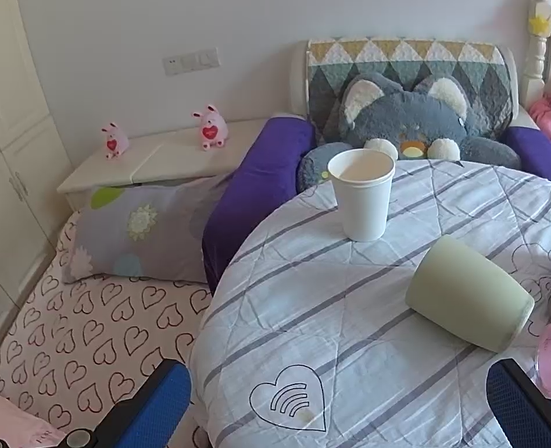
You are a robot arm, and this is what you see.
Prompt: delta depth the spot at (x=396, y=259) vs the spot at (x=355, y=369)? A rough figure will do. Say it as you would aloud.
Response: Ninety-seven millimetres

